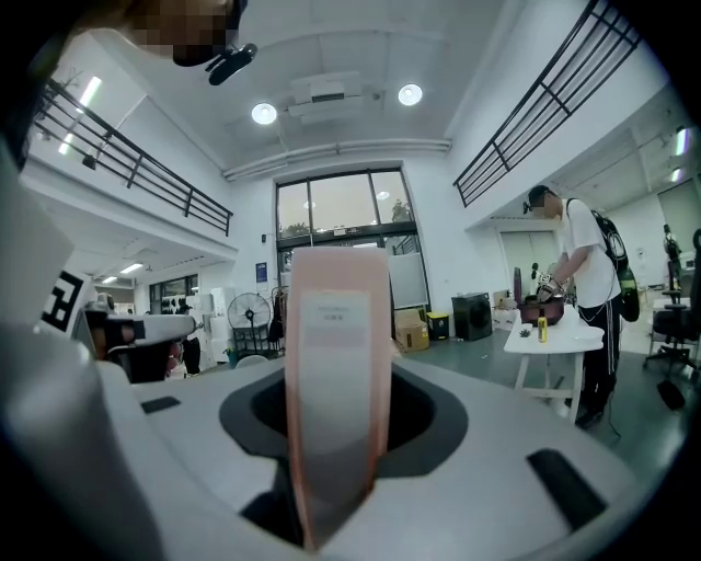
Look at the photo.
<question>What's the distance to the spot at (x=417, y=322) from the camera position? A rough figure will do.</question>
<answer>about 108in</answer>
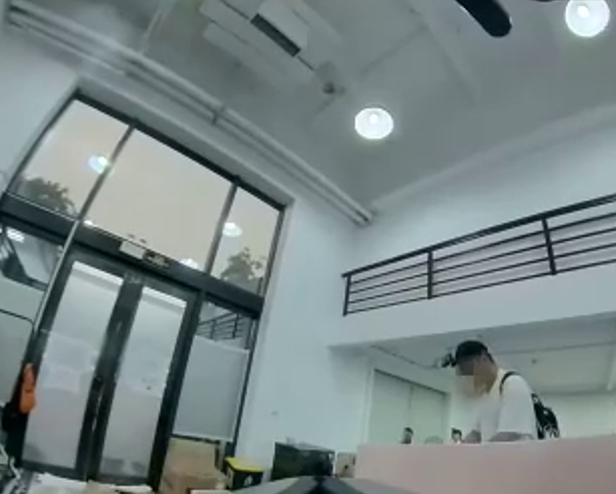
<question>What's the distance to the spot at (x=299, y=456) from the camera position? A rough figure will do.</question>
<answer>about 101in</answer>
